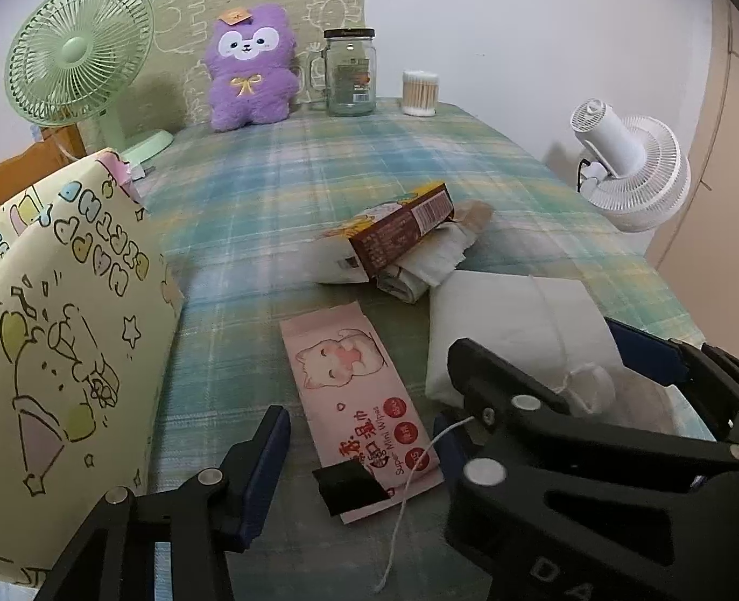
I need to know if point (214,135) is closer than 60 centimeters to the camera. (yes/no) yes
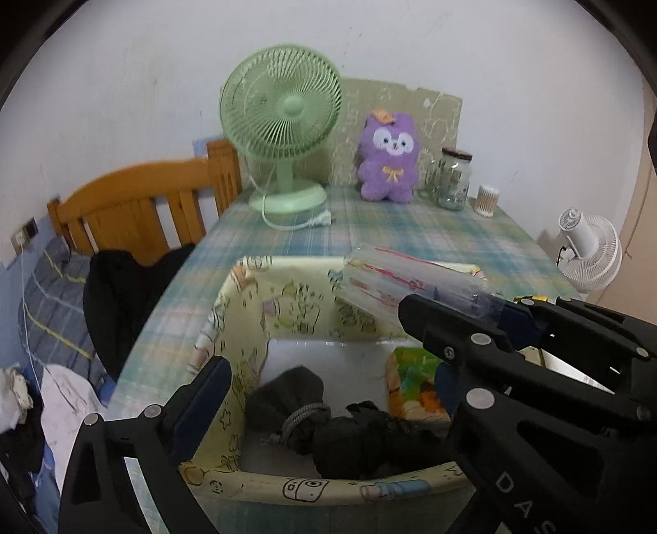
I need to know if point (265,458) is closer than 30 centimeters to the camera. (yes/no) yes
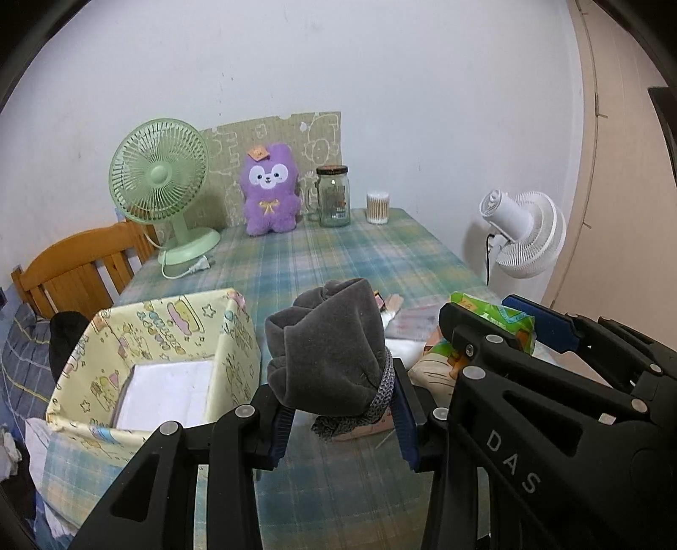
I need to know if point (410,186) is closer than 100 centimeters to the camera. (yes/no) yes
